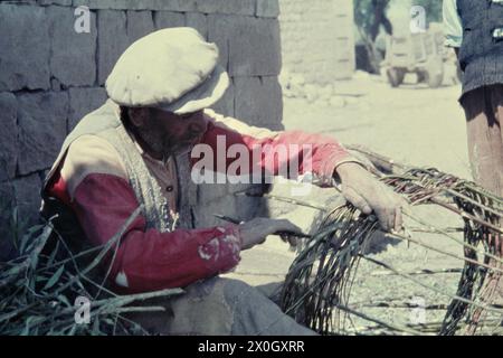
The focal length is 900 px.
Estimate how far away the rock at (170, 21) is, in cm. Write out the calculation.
Edge pixels: (155, 20), (185, 16)
True span ≈ 20.3 cm
Span in pixels = √((185 − 155)² + (20 − 16)²) = 30 px
Depth = focal length × true span ÷ span in pixels = 900 × 20.3 ÷ 30 = 609.0 cm
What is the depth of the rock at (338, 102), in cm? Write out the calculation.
Edge pixels: (329, 101), (347, 103)
True span ≈ 36.7 cm
Span in pixels = √((347 − 329)² + (103 − 101)²) = 18 px
Depth = focal length × true span ÷ span in pixels = 900 × 36.7 ÷ 18 = 1835.0 cm
